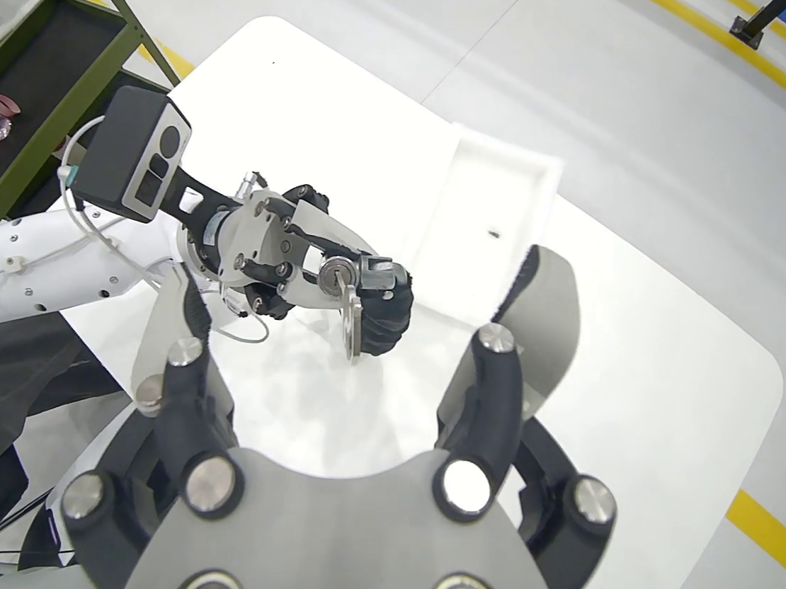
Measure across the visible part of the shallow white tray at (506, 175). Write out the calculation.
Actual span ≈ 24.9 cm
Opposite edges: (444, 314), (512, 145)
Span in pixels = √((512 - 444)² + (314 - 145)²) = 182 px
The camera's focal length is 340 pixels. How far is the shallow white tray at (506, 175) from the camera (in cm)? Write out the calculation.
Distance = focal length · actual span / span in pixels = 340 · 24.9 / 182 = 46.5 cm
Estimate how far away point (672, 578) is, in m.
0.341
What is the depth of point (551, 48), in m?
1.299
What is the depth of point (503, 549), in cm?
5.1
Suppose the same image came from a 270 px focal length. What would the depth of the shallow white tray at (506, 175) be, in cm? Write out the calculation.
Distance = focal length · actual span / span in pixels = 270 · 24.9 / 182 = 36.9 cm
